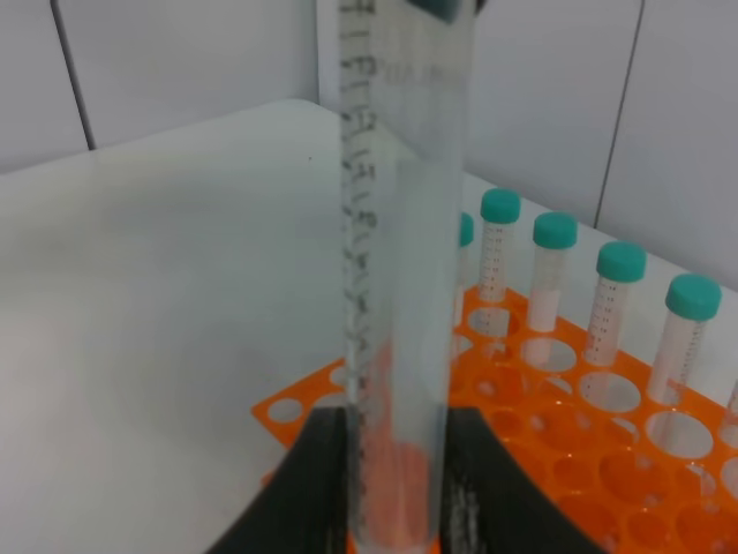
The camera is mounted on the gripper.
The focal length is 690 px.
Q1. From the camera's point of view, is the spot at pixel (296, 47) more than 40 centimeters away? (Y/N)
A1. Y

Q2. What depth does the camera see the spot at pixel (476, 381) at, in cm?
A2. 36.3

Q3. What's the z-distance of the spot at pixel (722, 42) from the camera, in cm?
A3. 45.6

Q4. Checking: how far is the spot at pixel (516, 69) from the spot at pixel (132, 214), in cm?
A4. 34.7

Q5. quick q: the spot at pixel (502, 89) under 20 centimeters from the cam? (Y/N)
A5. N

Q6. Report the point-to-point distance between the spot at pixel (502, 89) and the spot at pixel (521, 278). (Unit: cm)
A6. 19.5

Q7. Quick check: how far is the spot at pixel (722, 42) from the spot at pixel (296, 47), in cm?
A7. 45.9

